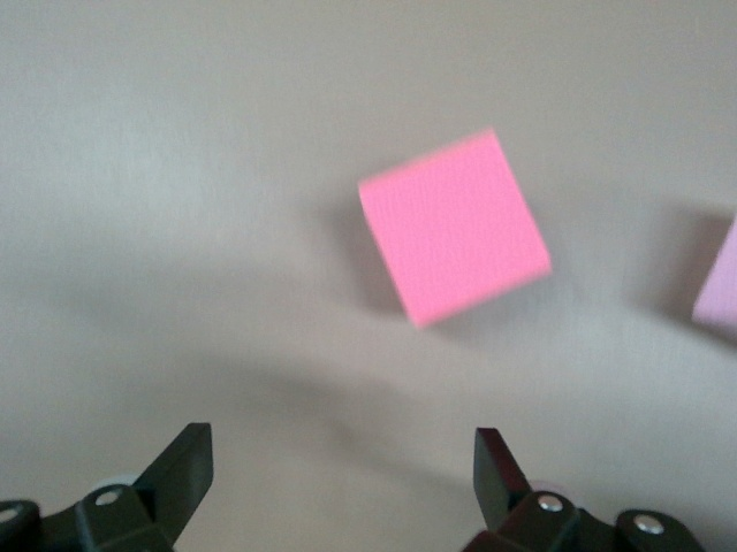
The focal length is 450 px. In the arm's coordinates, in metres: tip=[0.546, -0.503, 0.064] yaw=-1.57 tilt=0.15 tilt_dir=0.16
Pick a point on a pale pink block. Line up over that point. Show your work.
Pale pink block: pixel (715, 309)
Spot straight below the gripper: (356, 406)
Error right in the picture ~ 0.182 m
Error up in the picture ~ 0.048 m
Picture right, in the arm's axes = (cos(yaw), sin(yaw)) = (cos(-1.57), sin(-1.57)) = (0.001, -1.000)
Picture up, in the arm's axes = (-sin(yaw), cos(yaw)) = (1.000, 0.001)
Move = error right * picture right + error up * picture up = 0.182 * (0.001, -1.000) + 0.048 * (1.000, 0.001) = (0.048, -0.182) m
Target = tip + move = (0.546, -0.503) + (0.048, -0.182) = (0.594, -0.685) m
Length of the move = sqrt(0.048**2 + (-0.182)**2) = 0.188 m
Lined up already (within 0.02 m)? 0.188 >= 0.02, so no
